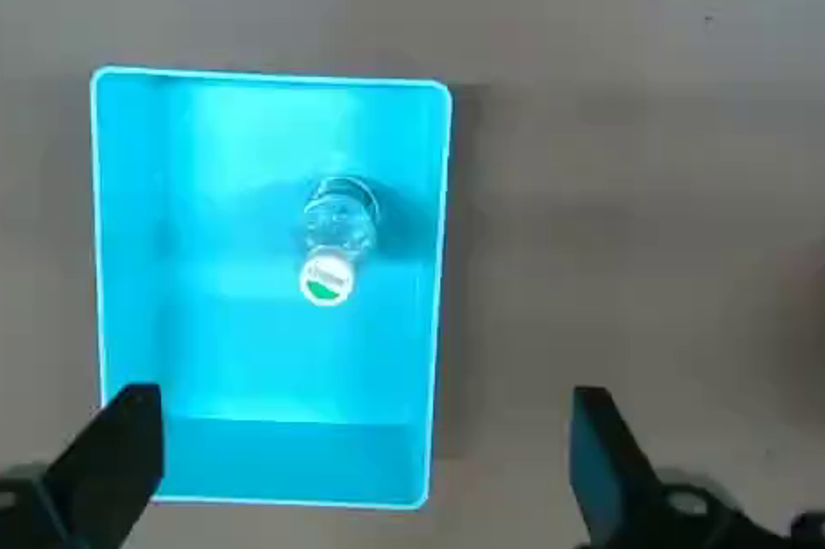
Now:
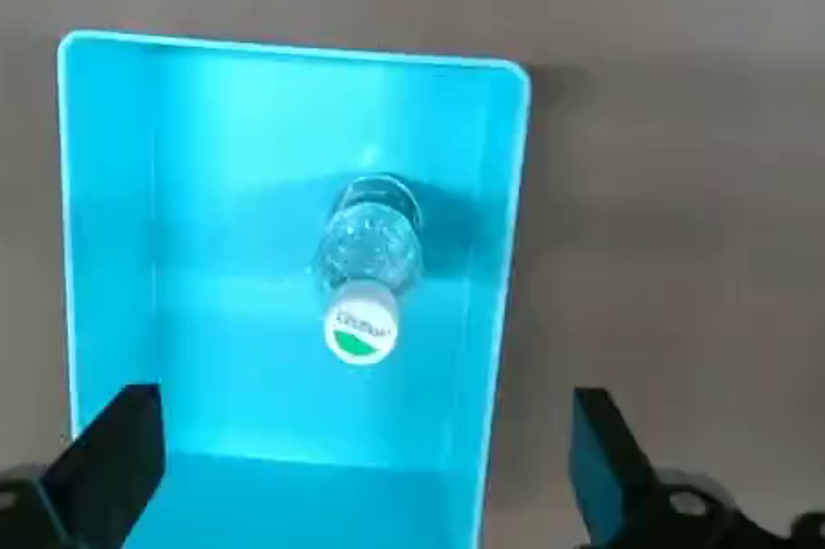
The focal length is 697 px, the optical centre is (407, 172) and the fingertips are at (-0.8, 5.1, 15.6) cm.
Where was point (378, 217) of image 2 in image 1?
[341, 204]
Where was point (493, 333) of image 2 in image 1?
[433, 305]
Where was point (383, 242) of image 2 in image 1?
[344, 223]
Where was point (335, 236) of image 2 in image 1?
[308, 220]
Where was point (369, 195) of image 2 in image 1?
[335, 189]
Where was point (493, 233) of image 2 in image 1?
[427, 217]
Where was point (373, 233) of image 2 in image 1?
[336, 216]
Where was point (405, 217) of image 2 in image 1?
[363, 205]
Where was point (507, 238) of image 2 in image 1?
[440, 223]
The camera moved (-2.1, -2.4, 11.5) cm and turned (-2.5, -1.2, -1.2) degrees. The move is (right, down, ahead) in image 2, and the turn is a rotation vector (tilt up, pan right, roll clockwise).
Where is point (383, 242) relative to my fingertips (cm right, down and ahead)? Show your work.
Match in image 1: (344, 223)
Lens distortion: small
Corrected for the turn = (344, 223) rotated by (2.5, 1.2, 1.2) degrees = (358, 191)
Shift in y = 191 − 242 = -51 px
Pixels from centre = 191 − 172 = 19 px
Depth = (focal length × move down − pixels from centre × move ahead) ÷ shift = (697 × (-2.4) − 19 × 11.5) ÷ (-51) = (-1672.8 − 218.5) ÷ (-51) = -1891.3 ÷ (-51) = 37.1 cm
Right of the camera = (x − centre x) × depth ÷ focal length = (383 − 407) × 37.1 ÷ 697 = -1.3 cm
Down from the camera = (y − centre y) × depth ÷ focal length = (242 − 172) × 37.1 ÷ 697 = 3.7 cm
From the fingertips = (right, down, depth) − fingertips = (-1.3, 3.7, 37.1) − (-0.8, 5.1, 15.6) = (-0.5, -1.4, 21.5) cm
Between the fingers? no
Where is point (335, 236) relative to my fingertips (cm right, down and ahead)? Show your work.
Match in image 1: (308, 220)
Lens distortion: small
Corrected for the turn = (308, 220) rotated by (2.5, 1.2, 1.2) degrees = (322, 188)
Shift in y = 188 − 236 = -48 px
Pixels from centre = 188 − 172 = 16 px
Depth = (focal length × move down − pixels from centre × move ahead) ÷ shift = (697 × (-2.4) − 16 × 11.5) ÷ (-48) = (-1672.8 − 184) ÷ (-48) = -1856.8 ÷ (-48) = 38.7 cm
Right of the camera = (x − centre x) × depth ÷ focal length = (335 − 407) × 38.7 ÷ 697 = -4.0 cm
Down from the camera = (y − centre y) × depth ÷ focal length = (236 − 172) × 38.7 ÷ 697 = 3.6 cm
From the fingertips = (right, down, depth) − fingertips = (-4.0, 3.6, 38.7) − (-0.8, 5.1, 15.6) = (-3.2, -1.5, 23.1) cm
Between the fingers? no
